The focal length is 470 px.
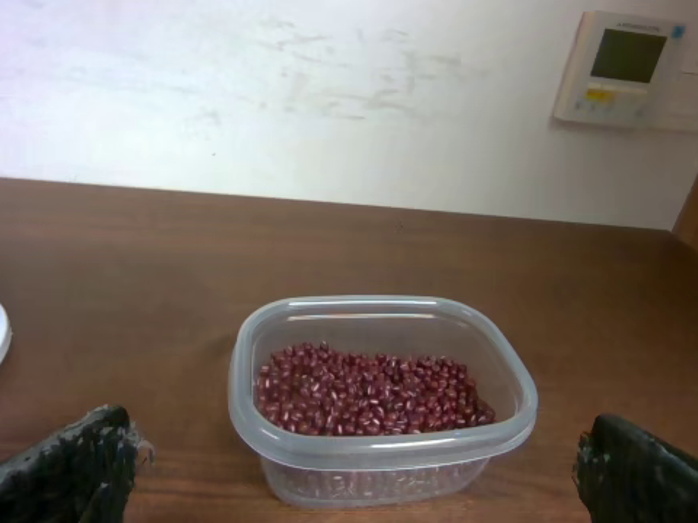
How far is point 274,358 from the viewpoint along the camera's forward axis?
288mm

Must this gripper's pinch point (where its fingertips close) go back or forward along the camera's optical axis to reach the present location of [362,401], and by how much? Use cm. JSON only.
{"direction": "forward", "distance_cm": 17.3}

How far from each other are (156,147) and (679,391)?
594mm

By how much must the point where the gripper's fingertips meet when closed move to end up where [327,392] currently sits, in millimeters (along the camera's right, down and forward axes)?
(-15, 40, 173)

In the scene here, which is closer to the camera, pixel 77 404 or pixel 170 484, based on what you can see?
pixel 170 484

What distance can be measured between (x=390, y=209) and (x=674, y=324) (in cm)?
34.7

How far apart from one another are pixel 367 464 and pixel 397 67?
18.48 inches

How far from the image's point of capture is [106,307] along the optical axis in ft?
1.284

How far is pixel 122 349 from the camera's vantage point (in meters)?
0.351

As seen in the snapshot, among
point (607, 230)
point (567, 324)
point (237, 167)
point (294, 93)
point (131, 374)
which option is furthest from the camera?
point (607, 230)

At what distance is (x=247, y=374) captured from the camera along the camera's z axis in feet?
0.821

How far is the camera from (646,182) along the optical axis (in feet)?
2.138

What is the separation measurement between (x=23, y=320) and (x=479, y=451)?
345 millimetres

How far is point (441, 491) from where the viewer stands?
0.266 meters

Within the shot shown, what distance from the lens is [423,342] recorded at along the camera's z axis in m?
0.319

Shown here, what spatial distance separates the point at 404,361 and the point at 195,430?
0.140 metres

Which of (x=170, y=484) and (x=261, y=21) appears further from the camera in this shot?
(x=261, y=21)

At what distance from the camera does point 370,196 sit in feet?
2.061

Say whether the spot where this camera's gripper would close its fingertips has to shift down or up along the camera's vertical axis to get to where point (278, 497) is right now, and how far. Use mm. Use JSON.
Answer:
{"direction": "down", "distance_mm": 96}

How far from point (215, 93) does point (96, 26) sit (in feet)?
0.444

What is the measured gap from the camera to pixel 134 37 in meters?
0.516

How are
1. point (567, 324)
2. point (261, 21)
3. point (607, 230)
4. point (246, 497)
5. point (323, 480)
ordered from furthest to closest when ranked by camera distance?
1. point (607, 230)
2. point (261, 21)
3. point (567, 324)
4. point (246, 497)
5. point (323, 480)

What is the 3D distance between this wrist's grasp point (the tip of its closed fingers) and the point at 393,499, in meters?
0.193

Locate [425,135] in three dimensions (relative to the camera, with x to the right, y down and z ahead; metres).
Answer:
(0.097, -0.159, 0.594)

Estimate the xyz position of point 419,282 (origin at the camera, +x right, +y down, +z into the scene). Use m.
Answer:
(0.072, 0.021, 0.478)

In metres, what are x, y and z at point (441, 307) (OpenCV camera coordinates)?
(0.061, 0.030, 0.311)
